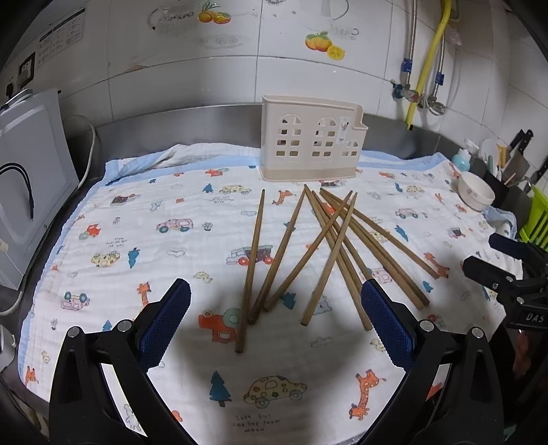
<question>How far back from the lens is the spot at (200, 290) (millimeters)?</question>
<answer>I'd estimate 196 mm.</answer>
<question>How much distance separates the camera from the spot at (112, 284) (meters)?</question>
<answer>0.180 m.</answer>
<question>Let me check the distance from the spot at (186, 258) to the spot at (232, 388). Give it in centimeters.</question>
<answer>14.8 cm or so.</answer>
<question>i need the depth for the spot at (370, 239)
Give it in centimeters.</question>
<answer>The depth is 26.5 cm.</answer>
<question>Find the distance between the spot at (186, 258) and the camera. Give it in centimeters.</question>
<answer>Roughly 22.3 cm.</answer>
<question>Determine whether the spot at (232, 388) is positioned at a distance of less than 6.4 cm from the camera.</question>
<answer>no</answer>
